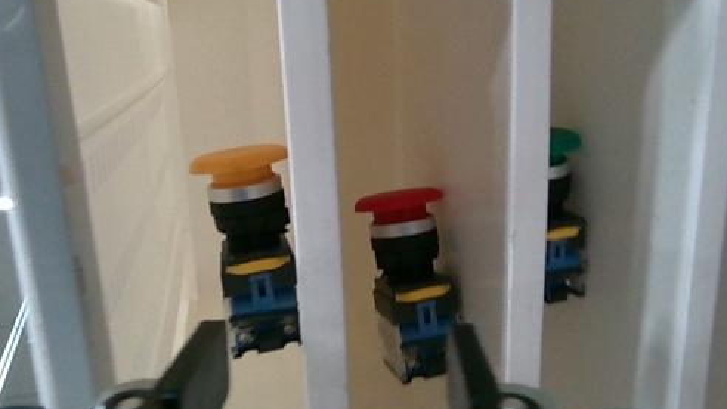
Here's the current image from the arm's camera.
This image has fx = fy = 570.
If a bug swapped left and right in a detector, which object would it wrongly call the left one, the red-capped button at (402, 270) or the yellow-capped button at (246, 236)? Answer in JSON.
Answer:
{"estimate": "the red-capped button"}
Coming at the red-capped button at (402, 270) from the side opposite the yellow-capped button at (246, 236): is that the right or left in the camera image? Answer in JSON.
Answer:
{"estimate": "right"}
